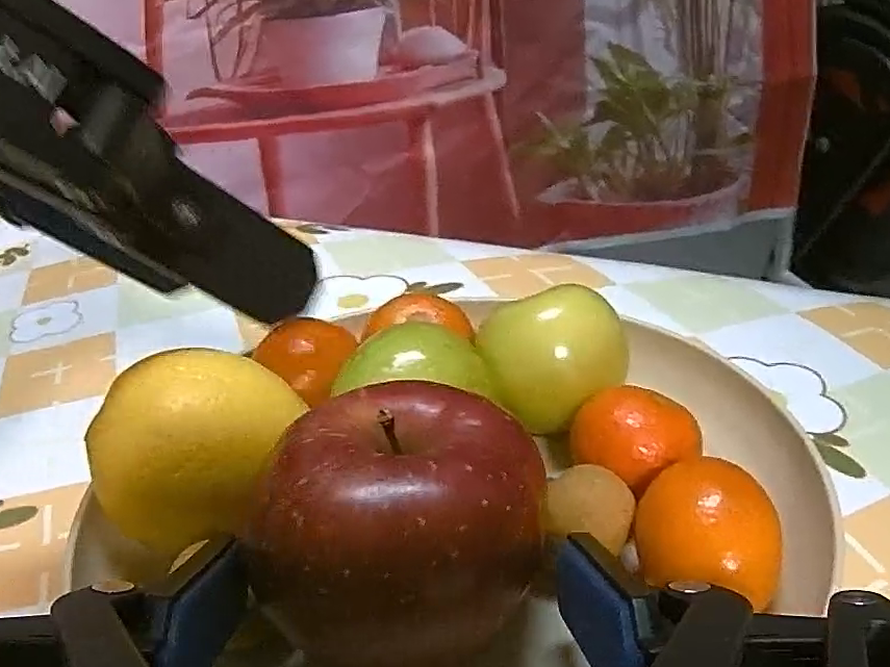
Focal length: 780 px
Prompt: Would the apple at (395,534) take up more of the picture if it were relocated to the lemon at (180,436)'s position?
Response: no

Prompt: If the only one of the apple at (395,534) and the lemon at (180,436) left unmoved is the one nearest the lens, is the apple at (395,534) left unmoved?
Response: yes

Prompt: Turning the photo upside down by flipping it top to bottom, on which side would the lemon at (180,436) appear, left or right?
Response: left

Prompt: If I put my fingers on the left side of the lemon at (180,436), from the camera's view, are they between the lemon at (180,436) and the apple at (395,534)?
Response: no

